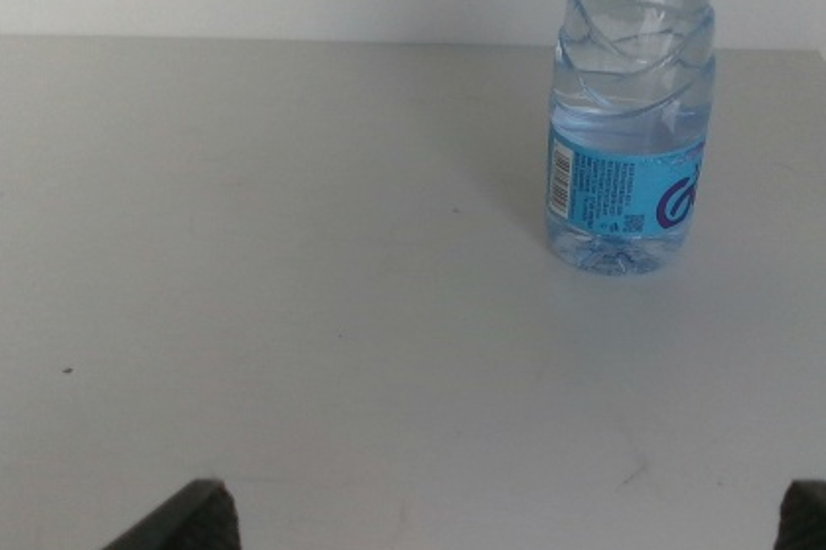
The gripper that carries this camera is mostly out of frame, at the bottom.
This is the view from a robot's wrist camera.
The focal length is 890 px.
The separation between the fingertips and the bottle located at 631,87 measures 25 centimetres.
